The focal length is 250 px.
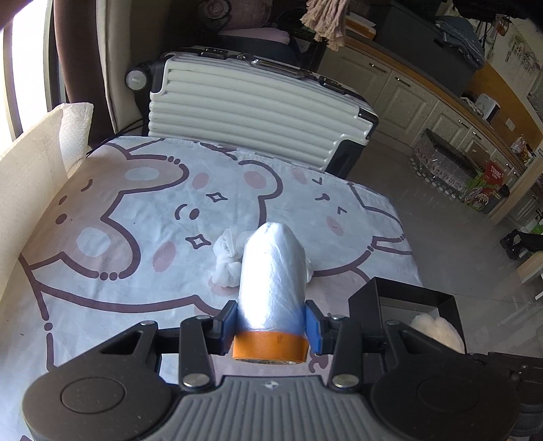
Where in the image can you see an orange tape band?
(271, 346)

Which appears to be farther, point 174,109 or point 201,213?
point 174,109

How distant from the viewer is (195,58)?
383mm

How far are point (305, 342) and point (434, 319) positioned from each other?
328 millimetres

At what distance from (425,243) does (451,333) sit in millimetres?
663

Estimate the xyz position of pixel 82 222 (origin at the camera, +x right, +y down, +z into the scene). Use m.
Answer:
(-0.300, -0.040, 0.322)

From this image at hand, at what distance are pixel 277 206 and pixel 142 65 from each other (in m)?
0.40

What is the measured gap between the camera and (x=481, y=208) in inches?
52.31

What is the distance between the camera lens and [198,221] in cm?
38.4

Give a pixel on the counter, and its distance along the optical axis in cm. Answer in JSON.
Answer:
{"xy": [101, 278], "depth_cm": 28.3}

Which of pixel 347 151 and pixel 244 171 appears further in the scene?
pixel 347 151

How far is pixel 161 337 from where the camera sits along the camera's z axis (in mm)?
90

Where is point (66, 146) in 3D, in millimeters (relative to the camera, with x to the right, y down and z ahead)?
(-387, -193, 335)

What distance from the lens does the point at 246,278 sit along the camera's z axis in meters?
0.15

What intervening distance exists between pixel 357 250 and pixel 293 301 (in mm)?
344

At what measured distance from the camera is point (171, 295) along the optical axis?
301 mm

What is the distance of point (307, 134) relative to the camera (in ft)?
1.63

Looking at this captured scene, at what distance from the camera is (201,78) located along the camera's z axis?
38.8 cm
